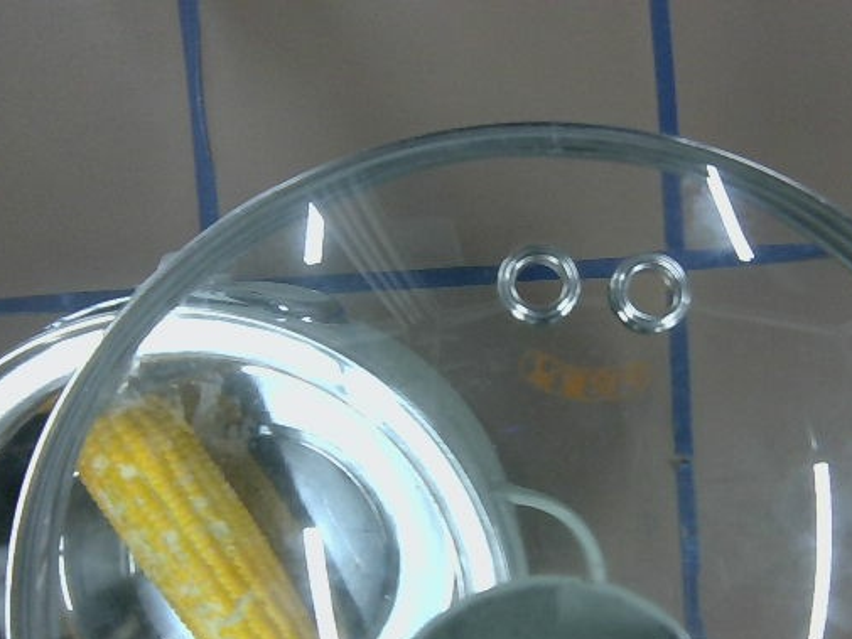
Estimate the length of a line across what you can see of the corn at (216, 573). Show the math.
True span ≈ 4.9 cm
Opposite edges: (171, 605), (267, 539)
Apparent span = sqrt((267 - 171)^2 + (605 - 539)^2) = 116 px
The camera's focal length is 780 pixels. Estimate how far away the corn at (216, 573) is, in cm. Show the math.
Distance = focal length * true span / apparent span = 780 * 4.9 / 116 = 32.9 cm
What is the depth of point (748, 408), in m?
0.412
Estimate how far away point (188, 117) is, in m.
0.400
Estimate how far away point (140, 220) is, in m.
0.404
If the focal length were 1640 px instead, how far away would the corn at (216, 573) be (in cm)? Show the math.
Distance = focal length * true span / apparent span = 1640 * 4.9 / 116 = 69.3 cm
